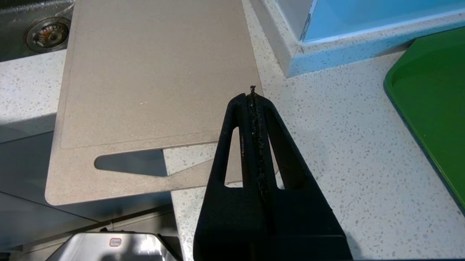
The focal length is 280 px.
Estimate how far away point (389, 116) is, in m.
0.317
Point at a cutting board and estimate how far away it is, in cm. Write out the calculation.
Pixel: (153, 55)
Endpoints: (60, 88), (257, 70)
Apparent span = sqrt((257 - 60)**2 + (88 - 70)**2) = 198 px
Real span ~ 25.1 cm
Depth = focal length * real span / apparent span = 280 * 25.1 / 198 = 35.5 cm
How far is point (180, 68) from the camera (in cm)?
35.3
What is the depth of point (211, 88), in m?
0.339
